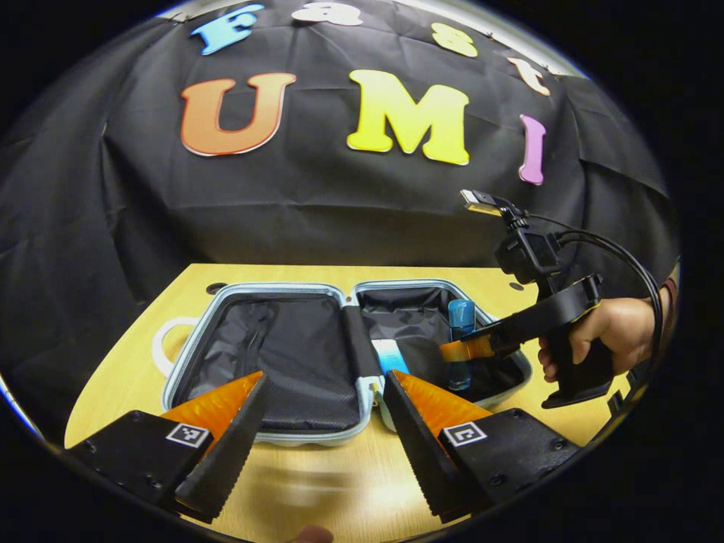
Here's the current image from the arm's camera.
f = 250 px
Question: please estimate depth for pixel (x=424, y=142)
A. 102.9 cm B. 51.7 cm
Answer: B

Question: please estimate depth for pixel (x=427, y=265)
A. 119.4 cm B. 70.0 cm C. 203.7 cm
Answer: B

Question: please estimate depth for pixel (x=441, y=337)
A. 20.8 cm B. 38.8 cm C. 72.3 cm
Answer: B

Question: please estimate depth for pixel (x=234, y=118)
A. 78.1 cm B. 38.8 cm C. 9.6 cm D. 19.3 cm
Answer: B

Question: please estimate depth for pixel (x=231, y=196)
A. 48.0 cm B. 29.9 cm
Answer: A

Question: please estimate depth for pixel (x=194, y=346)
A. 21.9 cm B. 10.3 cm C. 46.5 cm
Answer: A

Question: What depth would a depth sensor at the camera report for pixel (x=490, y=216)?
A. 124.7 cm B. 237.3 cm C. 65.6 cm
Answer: C

